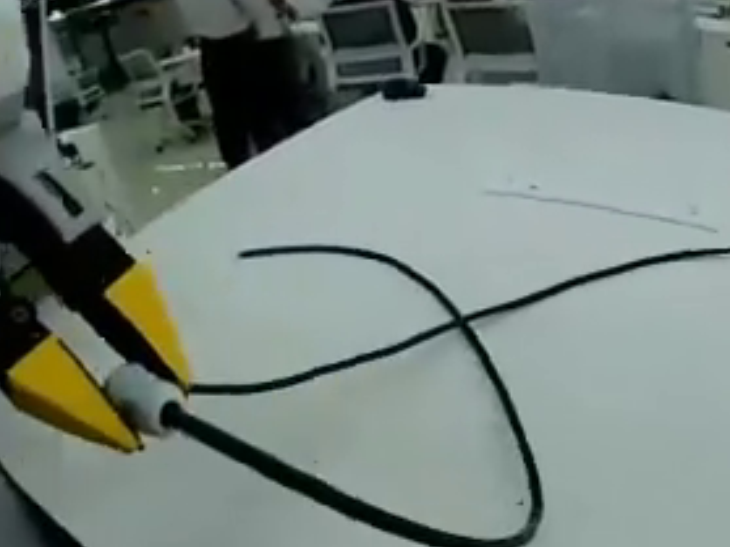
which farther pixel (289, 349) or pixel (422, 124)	pixel (422, 124)
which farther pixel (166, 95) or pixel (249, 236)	pixel (166, 95)
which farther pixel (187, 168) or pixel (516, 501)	pixel (187, 168)
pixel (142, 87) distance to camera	432.2 cm
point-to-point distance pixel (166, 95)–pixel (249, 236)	416.9 cm
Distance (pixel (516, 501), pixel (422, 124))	78.8 cm
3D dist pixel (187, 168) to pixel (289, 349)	365.0 cm
